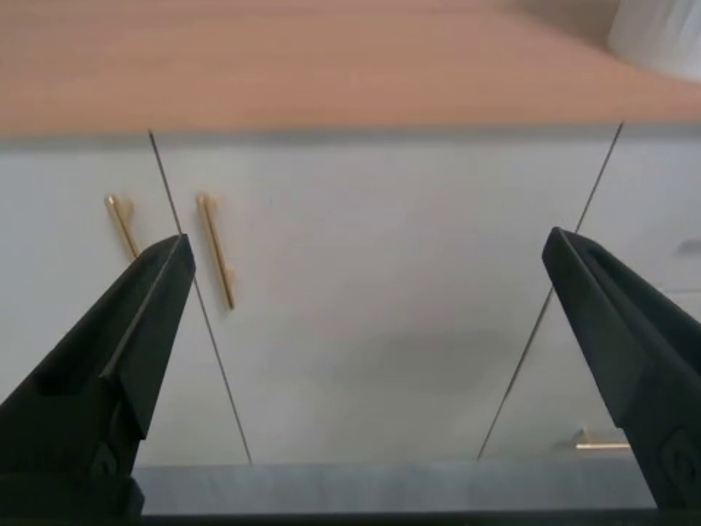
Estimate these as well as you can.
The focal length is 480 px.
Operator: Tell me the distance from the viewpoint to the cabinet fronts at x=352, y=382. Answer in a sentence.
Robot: It's about 683 millimeters away.
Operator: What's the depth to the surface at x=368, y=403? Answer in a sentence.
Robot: The depth is 732 millimeters.
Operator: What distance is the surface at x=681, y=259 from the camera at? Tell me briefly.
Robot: Around 528 millimeters.
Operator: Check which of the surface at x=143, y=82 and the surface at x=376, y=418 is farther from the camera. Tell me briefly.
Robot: The surface at x=376, y=418, I'd say.
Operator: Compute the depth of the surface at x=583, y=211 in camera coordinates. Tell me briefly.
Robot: 470 millimeters.
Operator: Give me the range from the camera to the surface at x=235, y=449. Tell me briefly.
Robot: Roughly 845 millimeters.
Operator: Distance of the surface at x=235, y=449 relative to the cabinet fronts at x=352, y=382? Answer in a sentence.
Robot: They're about 310 millimeters apart.
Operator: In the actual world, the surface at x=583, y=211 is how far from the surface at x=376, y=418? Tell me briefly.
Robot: Roughly 463 millimeters.
